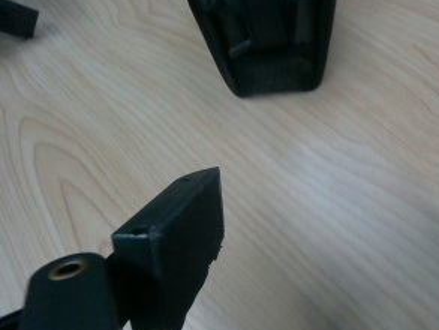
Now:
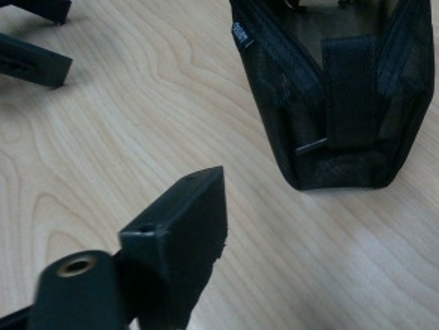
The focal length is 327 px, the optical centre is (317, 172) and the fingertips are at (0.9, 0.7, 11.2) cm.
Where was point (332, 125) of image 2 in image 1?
[249, 23]
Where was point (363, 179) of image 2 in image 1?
[293, 83]
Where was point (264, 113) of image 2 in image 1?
[200, 22]
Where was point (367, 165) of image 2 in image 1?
[294, 70]
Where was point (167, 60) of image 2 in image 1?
[126, 12]
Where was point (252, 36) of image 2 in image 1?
out of view
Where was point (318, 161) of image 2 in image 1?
[252, 65]
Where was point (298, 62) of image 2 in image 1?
out of view
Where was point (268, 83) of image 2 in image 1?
out of view
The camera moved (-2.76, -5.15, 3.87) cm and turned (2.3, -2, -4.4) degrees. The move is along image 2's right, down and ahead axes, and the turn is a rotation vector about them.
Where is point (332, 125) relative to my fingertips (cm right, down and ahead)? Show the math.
Same point in image 1: (249, 23)
Lens distortion: small
Corrected for the turn = (249, 23) rotated by (-2.3, 2, 4.4) degrees = (273, 35)
Disparity in y = 35 - 125 = -90 px
Pixels from centre = 35 - 172 = -137 px
Depth = (focal length · move down - pixels from centre · move ahead) / disparity = (327 · (-5.15) - (-137) · 3.87) / (-90) = (-1684.05 - (-530.19)) / (-90) = -1153.86 / (-90) = 12.8 cm
Right of the camera = (x - centre x) · depth / focal length = (332 - 317) · 12.8 / 327 = 0.6 cm
Down from the camera = (y - centre y) · depth / focal length = (125 - 172) · 12.8 / 327 = -1.8 cm
Offset = (right, down, depth) - fingertips = (0.6, -1.8, 12.8) - (0.9, 0.7, 11.2) = (-0.3, -2.5, 1.6) cm
Would closing now pinch that exact spot? no
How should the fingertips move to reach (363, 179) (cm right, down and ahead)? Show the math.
Same point in image 1: (293, 83)
Lens distortion: small
Corrected for the turn = (293, 83) rotated by (-2.3, 2, 4.4) degrees = (311, 96)
Disparity in y = 96 - 179 = -83 px
Pixels from centre = 96 - 172 = -76 px
Depth = (focal length · move down - pixels from centre · move ahead) / disparity = (327 · (-5.15) - (-76) · 3.87) / (-83) = (-1684.05 - (-294.12)) / (-83) = -1389.93 / (-83) = 16.7 cm
Right of the camera = (x - centre x) · depth / focal length = (363 - 317) · 16.7 / 327 = 2.3 cm
Down from the camera = (y - centre y) · depth / focal length = (179 - 172) · 16.7 / 327 = 0.4 cm
Offset = (right, down, depth) - fingertips = (2.3, 0.4, 16.7) - (0.9, 0.7, 11.2) = (1.4, -0.3, 5.5) cm
Would closing now pinch that exact spot? no
